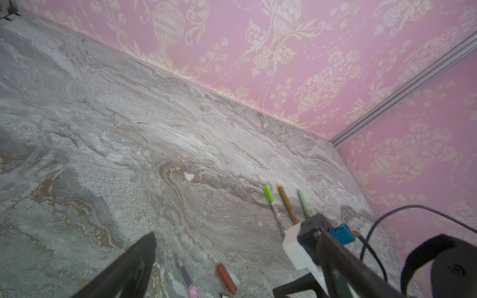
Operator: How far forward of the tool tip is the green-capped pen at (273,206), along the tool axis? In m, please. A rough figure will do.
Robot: 0.23 m
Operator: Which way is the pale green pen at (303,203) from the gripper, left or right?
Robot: Right
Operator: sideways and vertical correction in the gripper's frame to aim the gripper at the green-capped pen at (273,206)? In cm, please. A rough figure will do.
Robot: 9 cm right, then 21 cm down
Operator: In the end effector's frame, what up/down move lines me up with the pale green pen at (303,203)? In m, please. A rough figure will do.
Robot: 0.25 m down
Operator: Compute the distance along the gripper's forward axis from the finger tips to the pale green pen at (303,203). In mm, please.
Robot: 281 mm
